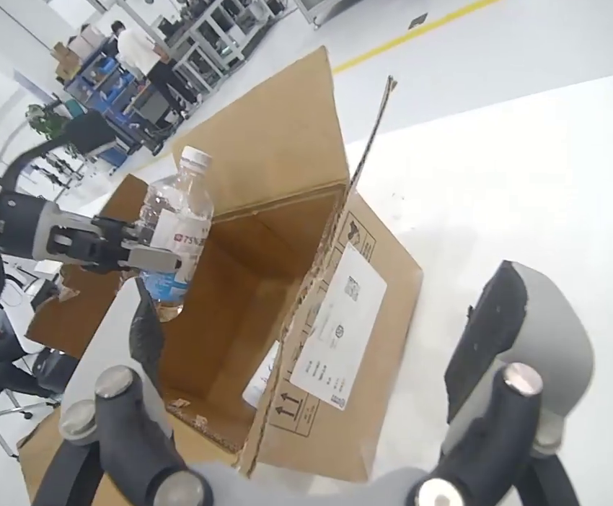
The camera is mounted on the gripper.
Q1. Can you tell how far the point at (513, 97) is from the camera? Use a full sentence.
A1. The camera's distance to the point at (513, 97) comes out to 52.2 inches.

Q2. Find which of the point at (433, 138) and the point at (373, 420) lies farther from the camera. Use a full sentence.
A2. In this photo, of the point at (433, 138) and the point at (373, 420), the more distant one is the point at (433, 138).

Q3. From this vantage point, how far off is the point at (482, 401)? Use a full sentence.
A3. From where the picture was taken, the point at (482, 401) is about 2.8 inches away.

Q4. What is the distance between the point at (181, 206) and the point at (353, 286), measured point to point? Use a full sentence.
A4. In the real scene, the point at (181, 206) and the point at (353, 286) are separated by 7.3 inches, point to point.

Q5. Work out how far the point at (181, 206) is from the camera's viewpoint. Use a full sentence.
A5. The z-distance from the camera to the point at (181, 206) is 13.6 inches.

